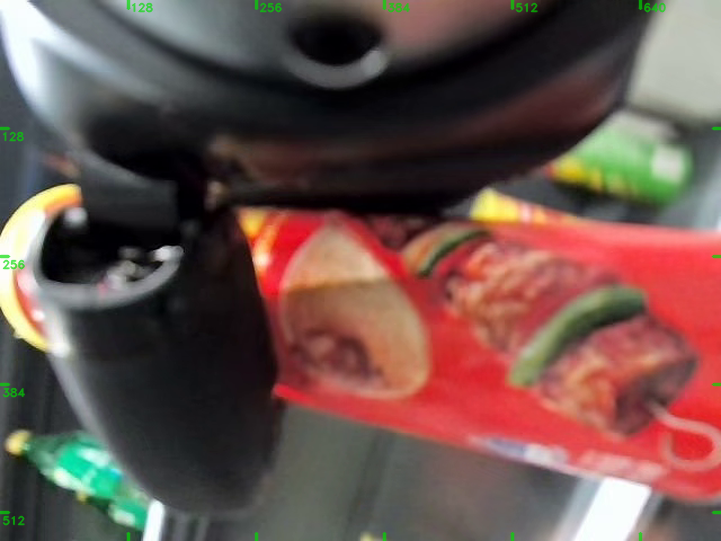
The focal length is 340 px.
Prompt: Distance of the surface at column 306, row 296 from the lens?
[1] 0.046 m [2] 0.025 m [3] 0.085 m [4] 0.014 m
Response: [3]

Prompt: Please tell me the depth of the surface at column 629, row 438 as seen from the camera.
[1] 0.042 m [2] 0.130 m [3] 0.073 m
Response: [3]

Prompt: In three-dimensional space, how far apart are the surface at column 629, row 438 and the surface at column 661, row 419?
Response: 0.008 m

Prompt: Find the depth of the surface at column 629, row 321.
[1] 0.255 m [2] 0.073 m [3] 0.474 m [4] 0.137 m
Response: [2]

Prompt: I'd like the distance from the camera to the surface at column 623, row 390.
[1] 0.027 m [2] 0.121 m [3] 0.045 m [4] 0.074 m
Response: [4]

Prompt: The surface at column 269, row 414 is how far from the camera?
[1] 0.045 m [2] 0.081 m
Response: [2]

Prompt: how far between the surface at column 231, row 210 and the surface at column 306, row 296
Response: 0.028 m

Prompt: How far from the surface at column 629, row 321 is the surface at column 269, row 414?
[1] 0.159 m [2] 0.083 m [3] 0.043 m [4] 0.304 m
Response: [2]

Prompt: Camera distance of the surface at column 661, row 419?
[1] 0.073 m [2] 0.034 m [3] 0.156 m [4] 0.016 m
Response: [1]

